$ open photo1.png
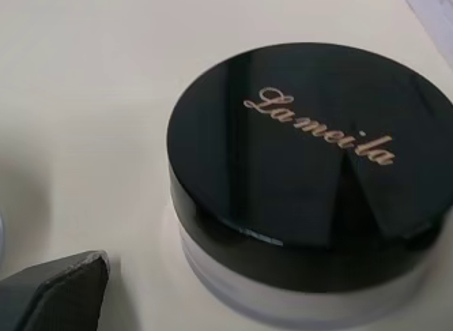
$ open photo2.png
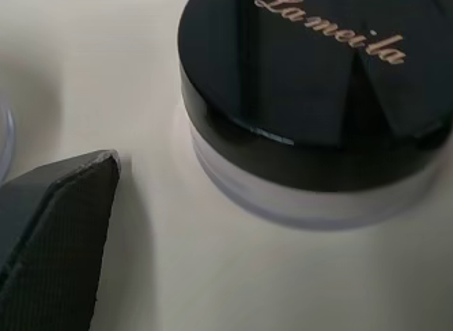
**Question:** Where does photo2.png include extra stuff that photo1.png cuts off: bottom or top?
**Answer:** Bottom

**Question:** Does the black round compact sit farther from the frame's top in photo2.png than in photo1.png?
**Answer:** No

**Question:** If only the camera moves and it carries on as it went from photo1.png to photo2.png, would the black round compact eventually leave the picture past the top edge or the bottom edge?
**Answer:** The top edge

